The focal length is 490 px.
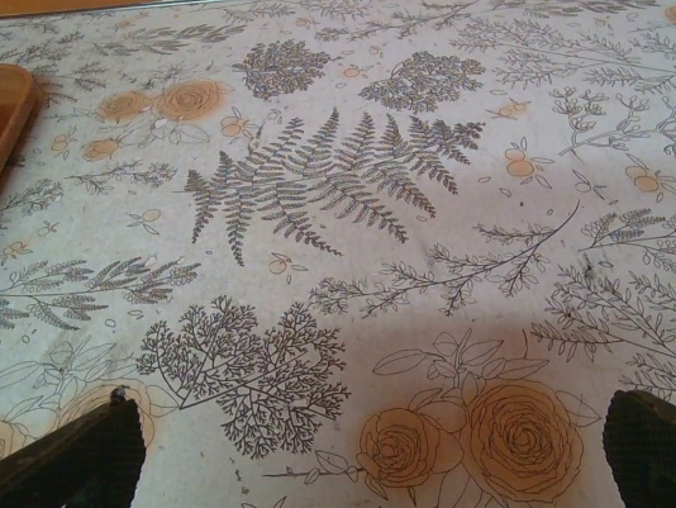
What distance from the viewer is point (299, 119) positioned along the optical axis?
0.273 m

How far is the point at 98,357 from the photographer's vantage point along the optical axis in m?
0.196

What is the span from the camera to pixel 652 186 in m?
0.218

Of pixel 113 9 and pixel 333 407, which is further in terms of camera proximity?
pixel 113 9

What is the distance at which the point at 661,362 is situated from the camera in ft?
0.554

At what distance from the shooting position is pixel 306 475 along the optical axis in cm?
16.1

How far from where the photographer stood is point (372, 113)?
0.270 m

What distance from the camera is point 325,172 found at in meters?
0.246

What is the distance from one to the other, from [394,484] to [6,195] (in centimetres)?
23.7

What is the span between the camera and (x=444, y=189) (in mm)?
230

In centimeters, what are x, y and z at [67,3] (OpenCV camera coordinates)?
(-22.3, -20.7, 41.8)

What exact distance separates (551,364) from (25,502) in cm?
15.9

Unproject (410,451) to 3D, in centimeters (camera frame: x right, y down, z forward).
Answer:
(2.4, 6.5, 16.2)

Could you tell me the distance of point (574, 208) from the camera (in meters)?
0.215

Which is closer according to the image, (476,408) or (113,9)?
(476,408)

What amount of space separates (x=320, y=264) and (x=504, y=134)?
4.70 inches

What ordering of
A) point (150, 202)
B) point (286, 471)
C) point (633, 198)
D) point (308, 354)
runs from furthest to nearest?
1. point (150, 202)
2. point (633, 198)
3. point (308, 354)
4. point (286, 471)

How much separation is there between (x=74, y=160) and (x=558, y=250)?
0.250 m

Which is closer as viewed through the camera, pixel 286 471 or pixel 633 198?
pixel 286 471

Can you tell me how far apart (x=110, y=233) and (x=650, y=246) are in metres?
0.240

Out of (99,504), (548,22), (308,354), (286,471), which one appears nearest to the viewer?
(99,504)

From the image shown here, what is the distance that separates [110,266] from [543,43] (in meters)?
0.274

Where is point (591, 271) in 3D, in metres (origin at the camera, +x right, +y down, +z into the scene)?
(0.104, 0.007, 0.195)
